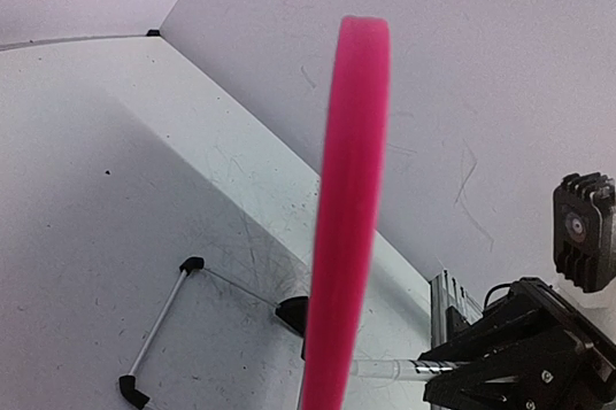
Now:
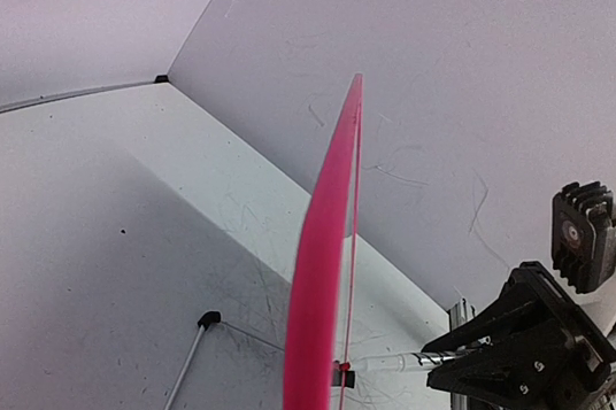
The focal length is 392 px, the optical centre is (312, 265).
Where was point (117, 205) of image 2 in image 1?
[103, 147]
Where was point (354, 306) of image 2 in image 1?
hidden
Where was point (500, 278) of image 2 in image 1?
[484, 254]
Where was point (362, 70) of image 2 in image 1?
hidden
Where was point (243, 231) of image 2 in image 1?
[229, 183]
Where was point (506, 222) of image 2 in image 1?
[492, 195]
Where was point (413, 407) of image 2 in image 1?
hidden
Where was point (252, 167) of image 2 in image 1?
[240, 123]
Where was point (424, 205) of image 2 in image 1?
[412, 172]
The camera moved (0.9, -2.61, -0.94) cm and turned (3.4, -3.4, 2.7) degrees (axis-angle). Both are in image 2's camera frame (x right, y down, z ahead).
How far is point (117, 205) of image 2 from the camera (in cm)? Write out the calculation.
Same point in image 1: (103, 147)
Lens distortion: too large to triangulate
Depth by eye ≈ 38.5 cm
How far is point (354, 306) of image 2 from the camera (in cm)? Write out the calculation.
Same point in image 1: hidden, so can't triangulate
Depth by eye ≈ 53.8 cm
